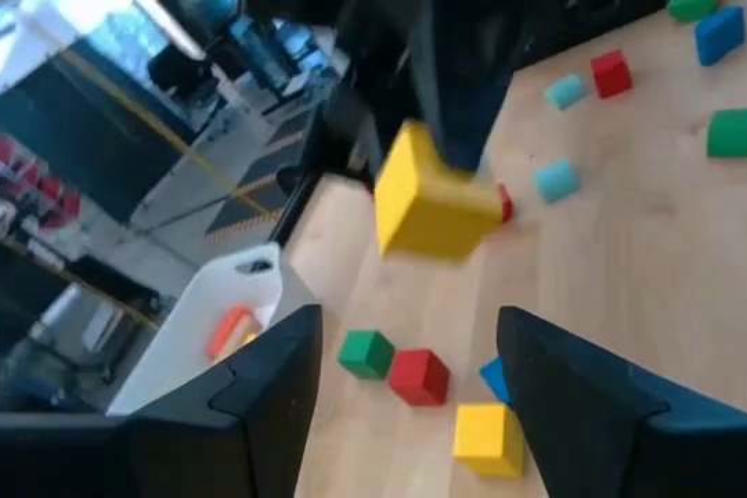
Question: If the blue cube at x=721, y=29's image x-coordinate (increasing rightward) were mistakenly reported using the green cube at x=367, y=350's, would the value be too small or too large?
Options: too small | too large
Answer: too small

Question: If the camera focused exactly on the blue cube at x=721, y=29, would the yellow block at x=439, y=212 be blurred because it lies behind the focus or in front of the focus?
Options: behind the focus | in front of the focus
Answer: in front of the focus

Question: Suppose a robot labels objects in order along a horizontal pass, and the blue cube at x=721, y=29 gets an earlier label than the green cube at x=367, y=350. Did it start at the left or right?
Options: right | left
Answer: right

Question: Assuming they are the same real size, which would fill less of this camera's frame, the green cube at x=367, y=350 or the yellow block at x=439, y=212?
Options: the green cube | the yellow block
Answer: the green cube

